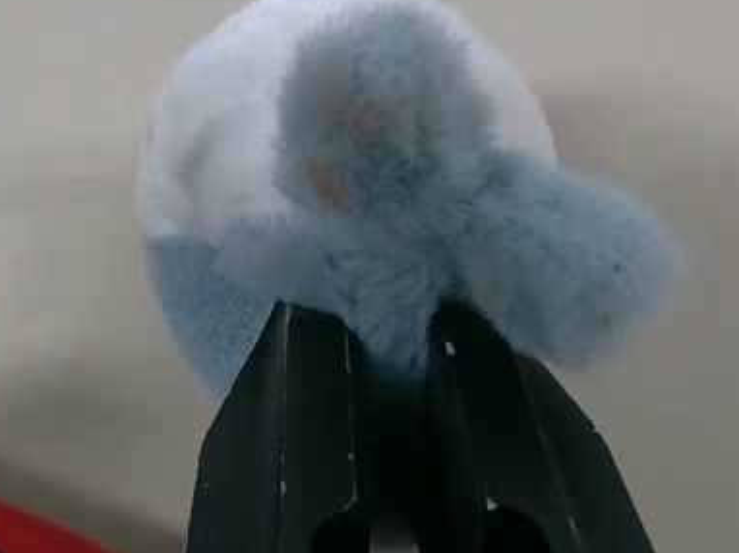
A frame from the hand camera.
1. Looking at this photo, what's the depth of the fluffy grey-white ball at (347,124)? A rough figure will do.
7cm.
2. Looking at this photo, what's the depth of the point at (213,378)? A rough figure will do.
10cm.
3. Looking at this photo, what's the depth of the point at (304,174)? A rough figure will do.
7cm.
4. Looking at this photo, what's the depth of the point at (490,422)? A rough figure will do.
7cm.
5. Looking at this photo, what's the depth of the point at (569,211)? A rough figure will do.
7cm.
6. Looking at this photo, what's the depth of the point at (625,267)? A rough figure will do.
7cm.
